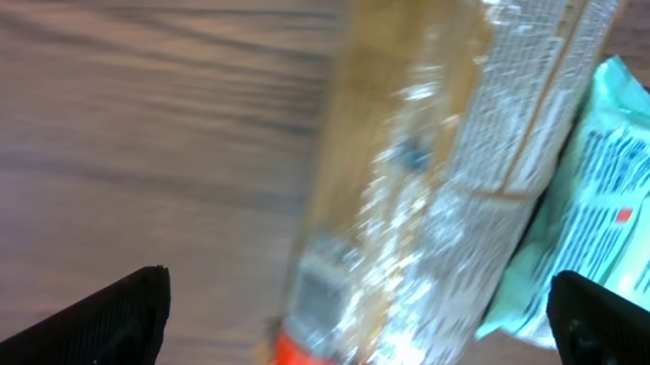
Prompt: How much approach distance remains between the fingertips and the pale teal printed plastic packet at (645, 223)?
Response: ~0.04 m

Prompt: Need to know: does aligning with the pale teal printed plastic packet at (645, 223) require a leftward move of the jaws? True or false?
Response: false

